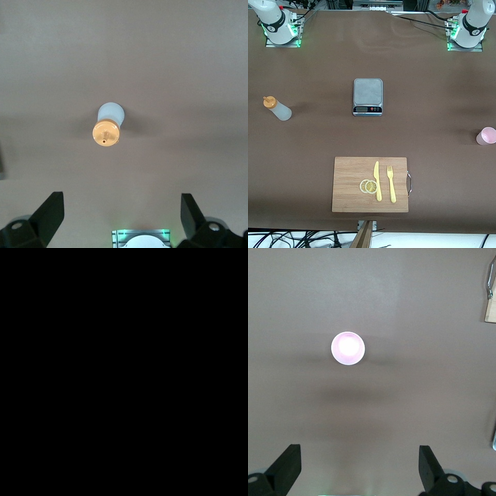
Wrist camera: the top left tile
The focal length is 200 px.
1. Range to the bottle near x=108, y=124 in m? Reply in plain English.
About 0.394 m from the camera.
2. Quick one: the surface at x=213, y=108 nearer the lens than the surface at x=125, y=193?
Yes
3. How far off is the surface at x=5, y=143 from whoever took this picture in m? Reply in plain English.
Around 0.595 m.
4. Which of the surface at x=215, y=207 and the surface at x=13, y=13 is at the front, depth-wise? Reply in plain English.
The surface at x=13, y=13.
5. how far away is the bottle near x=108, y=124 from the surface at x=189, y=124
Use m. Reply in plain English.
0.260 m or so.
